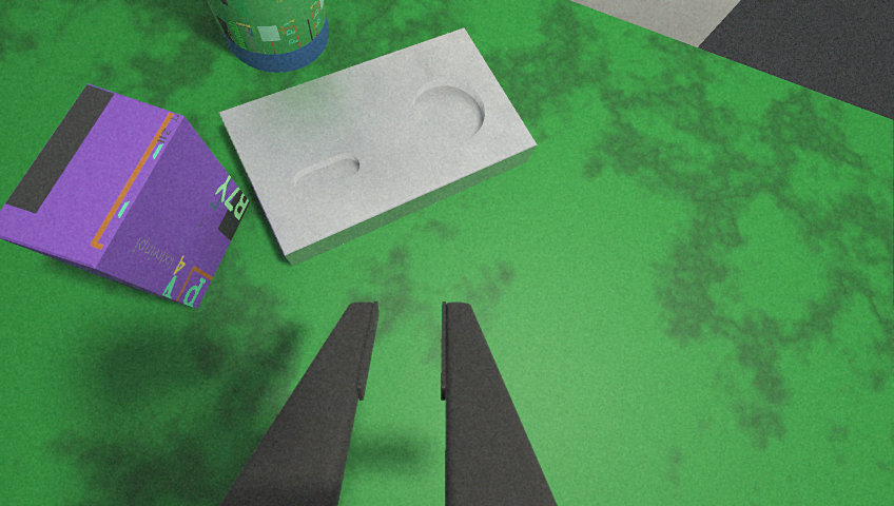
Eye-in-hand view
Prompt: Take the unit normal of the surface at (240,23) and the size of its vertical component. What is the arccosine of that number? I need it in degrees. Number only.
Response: 90

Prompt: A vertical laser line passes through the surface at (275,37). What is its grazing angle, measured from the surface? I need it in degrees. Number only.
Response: 0

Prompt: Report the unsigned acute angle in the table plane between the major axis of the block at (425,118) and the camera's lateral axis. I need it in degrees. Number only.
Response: 28

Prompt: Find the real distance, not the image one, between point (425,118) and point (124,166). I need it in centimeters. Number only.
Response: 14.4

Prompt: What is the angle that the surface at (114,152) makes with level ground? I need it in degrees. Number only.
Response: 0

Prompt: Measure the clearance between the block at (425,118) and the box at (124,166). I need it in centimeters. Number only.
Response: 0.6

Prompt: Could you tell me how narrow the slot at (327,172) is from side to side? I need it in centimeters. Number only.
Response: 1.4

